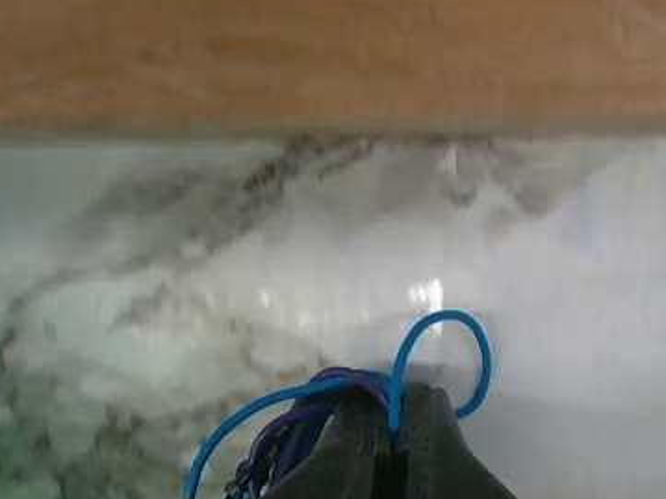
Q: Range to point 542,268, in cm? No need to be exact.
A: 15 cm
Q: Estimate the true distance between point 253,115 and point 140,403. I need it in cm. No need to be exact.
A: 7 cm
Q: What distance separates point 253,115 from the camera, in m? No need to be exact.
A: 0.16 m
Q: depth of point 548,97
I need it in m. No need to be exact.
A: 0.14 m
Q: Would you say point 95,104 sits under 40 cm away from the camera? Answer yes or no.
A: yes
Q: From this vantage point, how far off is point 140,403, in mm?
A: 167 mm
